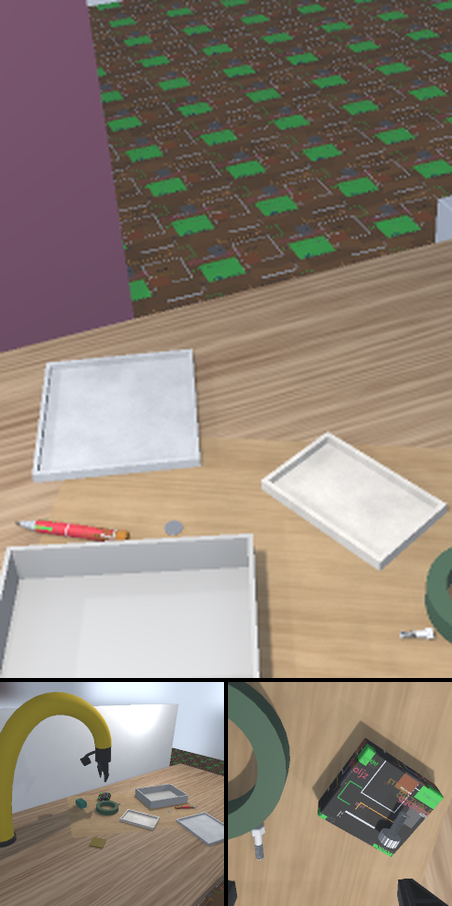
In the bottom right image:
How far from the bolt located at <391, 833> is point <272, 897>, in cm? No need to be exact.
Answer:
12
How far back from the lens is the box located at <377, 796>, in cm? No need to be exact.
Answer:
22
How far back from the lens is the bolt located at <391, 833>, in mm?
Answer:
223
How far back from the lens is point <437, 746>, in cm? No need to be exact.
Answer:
23
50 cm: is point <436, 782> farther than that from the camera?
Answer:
No
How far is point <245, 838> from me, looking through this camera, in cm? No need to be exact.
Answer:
26
